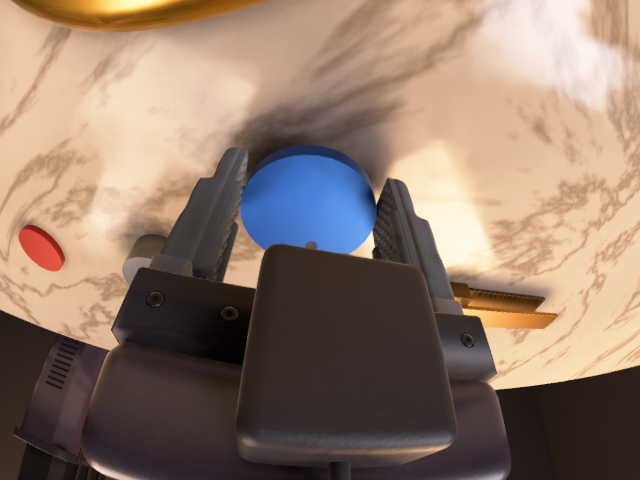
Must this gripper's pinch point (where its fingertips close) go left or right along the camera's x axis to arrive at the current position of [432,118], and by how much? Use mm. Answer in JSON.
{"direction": "right", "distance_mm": 59}

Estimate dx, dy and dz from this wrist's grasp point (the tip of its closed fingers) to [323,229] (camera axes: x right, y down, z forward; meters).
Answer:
(0.005, 0.021, 0.006)

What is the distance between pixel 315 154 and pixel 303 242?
2.04 inches

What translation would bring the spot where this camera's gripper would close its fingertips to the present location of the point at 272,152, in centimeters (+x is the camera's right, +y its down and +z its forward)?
(-2.1, -1.8, 0.2)

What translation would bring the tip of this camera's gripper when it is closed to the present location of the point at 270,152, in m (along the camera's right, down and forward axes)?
(-0.022, -0.018, 0.002)

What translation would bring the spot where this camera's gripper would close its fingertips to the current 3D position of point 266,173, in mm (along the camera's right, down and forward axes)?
(-21, -3, -16)

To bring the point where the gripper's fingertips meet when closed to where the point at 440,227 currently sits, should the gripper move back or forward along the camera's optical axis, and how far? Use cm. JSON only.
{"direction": "forward", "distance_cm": 3.5}

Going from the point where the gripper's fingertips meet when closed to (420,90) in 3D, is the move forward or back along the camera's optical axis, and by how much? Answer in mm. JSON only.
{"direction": "back", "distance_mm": 22}

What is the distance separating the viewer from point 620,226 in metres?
0.186

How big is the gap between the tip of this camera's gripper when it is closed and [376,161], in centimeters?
3.6

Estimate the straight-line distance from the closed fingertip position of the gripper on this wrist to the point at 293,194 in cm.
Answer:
1.3

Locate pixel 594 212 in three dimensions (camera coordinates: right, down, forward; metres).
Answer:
(0.208, -0.021, 0.178)

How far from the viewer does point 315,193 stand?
147 mm

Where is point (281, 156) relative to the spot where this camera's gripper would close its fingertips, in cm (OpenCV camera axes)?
(-1.4, -1.0, -1.9)

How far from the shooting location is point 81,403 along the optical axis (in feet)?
1.191

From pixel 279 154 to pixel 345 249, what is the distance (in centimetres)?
6.3

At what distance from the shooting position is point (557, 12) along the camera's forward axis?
96 mm

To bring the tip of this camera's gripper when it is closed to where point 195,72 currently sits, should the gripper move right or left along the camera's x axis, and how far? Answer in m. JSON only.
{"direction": "left", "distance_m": 0.055}

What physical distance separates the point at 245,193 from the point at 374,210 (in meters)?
0.063

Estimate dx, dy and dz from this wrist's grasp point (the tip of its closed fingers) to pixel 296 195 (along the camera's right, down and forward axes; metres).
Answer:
(-0.008, 0.006, -0.008)
